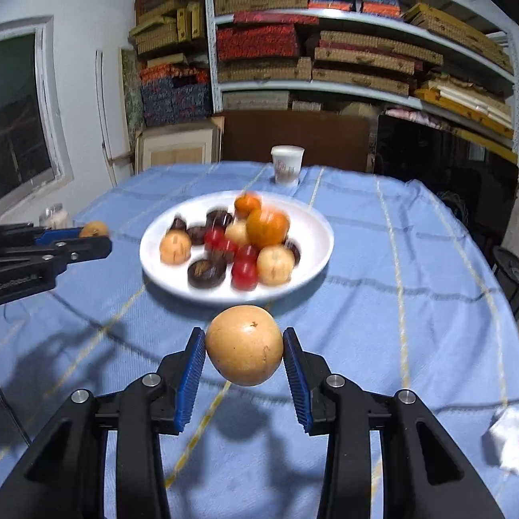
> From the camera's point of view, which is nearer: the tan round fruit or the plate?
the tan round fruit
> Could you tell me whether the tan round fruit would fit into a gap 5 cm wide?
yes
